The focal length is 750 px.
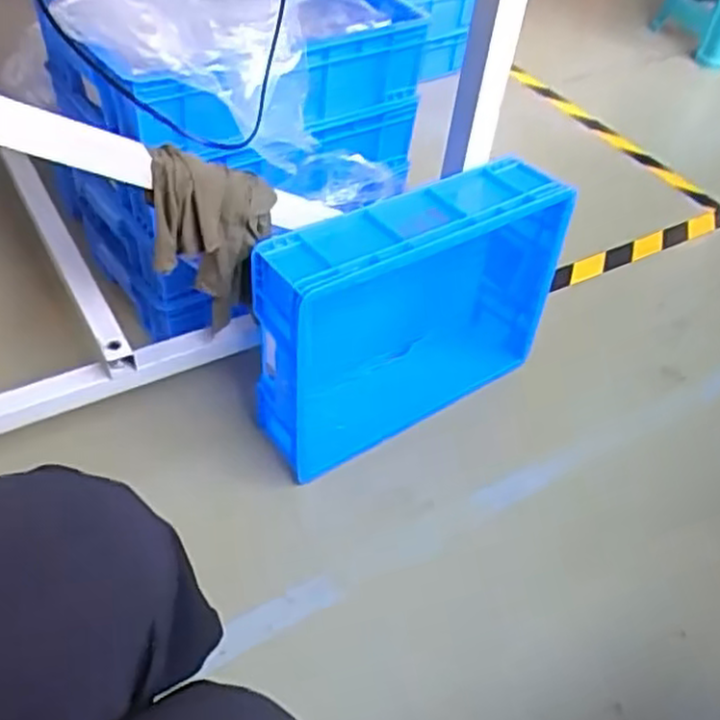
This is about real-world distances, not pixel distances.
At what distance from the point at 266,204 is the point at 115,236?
35.3 centimetres

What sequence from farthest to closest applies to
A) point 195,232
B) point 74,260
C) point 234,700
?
point 74,260 → point 195,232 → point 234,700

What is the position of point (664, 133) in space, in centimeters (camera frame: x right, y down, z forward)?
(83.3, -62.0, 204.4)

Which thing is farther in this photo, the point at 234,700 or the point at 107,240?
the point at 107,240

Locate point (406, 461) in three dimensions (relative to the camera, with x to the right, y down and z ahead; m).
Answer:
(0.059, 0.129, 0.952)

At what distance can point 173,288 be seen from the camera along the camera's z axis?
96.6 centimetres

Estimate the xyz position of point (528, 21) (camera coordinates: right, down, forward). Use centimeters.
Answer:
(41.3, -82.8, 182.8)

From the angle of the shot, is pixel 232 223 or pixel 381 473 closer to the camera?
pixel 232 223

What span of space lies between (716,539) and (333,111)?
0.718 meters

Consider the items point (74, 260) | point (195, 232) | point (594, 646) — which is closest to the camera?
point (195, 232)

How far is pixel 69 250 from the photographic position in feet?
3.080

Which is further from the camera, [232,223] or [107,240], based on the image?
[107,240]

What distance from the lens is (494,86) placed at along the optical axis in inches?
33.80

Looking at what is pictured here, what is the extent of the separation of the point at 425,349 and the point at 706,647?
1.622 feet

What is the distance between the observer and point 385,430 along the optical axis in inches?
39.05

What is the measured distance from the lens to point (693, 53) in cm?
187.6

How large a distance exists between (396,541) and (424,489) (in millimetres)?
74

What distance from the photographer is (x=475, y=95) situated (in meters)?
0.863

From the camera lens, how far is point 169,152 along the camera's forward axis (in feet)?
2.325

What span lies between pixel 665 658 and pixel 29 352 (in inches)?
46.84

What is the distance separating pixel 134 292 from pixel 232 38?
42.3 cm

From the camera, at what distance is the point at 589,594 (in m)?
0.881

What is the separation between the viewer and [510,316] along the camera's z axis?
1051 millimetres
